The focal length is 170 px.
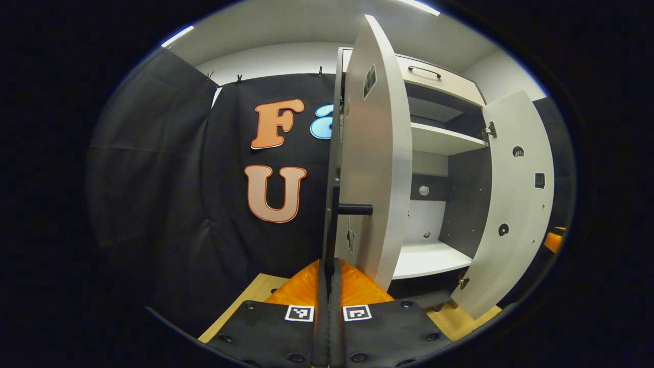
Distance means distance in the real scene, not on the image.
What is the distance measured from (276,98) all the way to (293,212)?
64.1 cm

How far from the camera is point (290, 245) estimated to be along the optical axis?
0.726 metres

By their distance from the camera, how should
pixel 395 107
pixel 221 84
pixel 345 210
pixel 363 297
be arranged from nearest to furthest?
1. pixel 363 297
2. pixel 395 107
3. pixel 345 210
4. pixel 221 84

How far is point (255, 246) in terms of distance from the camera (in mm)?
714

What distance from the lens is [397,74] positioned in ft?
0.313

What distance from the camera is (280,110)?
690 millimetres

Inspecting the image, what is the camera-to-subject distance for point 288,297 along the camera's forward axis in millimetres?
74

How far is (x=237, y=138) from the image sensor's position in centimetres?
68.6

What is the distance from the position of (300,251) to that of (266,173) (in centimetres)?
45.3

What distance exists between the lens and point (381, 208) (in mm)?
111

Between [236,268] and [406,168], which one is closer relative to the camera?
[406,168]

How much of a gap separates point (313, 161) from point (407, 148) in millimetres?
628

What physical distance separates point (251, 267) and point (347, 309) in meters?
0.882

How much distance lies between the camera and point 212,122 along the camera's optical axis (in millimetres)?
660

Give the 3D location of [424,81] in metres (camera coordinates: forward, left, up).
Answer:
(0.256, -0.233, 0.283)

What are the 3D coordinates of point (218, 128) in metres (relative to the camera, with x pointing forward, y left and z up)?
(0.667, 0.564, 0.348)

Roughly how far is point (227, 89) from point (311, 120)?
58.7 cm

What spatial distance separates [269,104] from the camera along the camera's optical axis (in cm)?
68.0

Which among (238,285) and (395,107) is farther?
(238,285)

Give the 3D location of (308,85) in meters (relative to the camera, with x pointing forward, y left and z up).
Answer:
(0.684, 0.090, 0.591)

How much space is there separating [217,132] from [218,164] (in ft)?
0.651

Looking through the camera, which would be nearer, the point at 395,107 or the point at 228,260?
the point at 395,107

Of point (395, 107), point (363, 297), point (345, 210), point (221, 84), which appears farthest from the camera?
point (221, 84)
